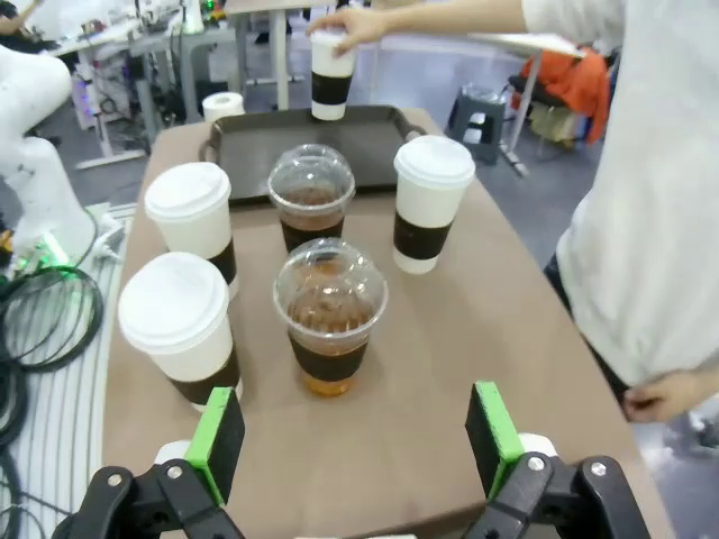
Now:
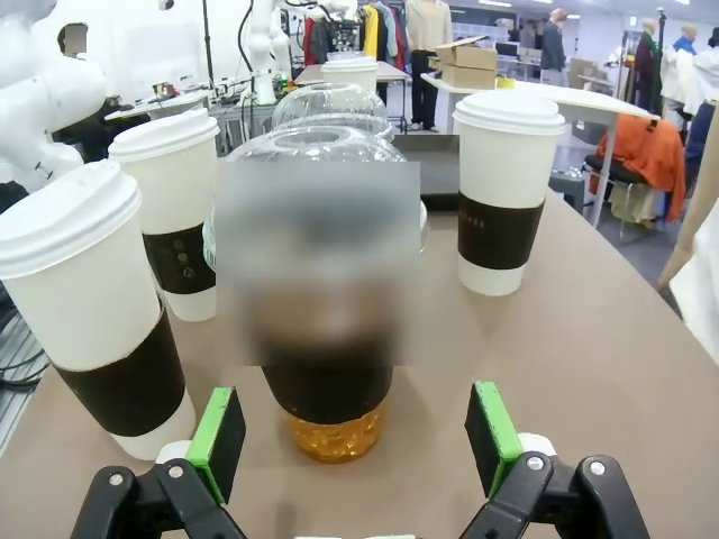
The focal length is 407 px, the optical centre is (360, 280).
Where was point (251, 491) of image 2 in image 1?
[288, 421]
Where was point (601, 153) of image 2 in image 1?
[525, 75]
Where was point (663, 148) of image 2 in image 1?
[587, 78]
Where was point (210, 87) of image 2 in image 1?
[136, 16]
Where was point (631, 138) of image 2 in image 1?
[557, 64]
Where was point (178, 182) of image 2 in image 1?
[208, 232]
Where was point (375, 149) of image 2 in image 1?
[364, 271]
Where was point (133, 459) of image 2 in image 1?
hidden
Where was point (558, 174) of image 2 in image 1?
[479, 95]
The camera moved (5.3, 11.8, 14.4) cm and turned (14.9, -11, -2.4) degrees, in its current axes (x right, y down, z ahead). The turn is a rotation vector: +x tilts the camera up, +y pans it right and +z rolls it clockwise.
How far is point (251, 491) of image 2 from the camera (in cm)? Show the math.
In image 1: (288, 421)
Lens distortion: too large to triangulate
Estimated depth ≈ 20.6 cm
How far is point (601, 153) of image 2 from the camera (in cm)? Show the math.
In image 1: (525, 75)
Lens distortion: too large to triangulate
Estimated depth ≈ 235.6 cm
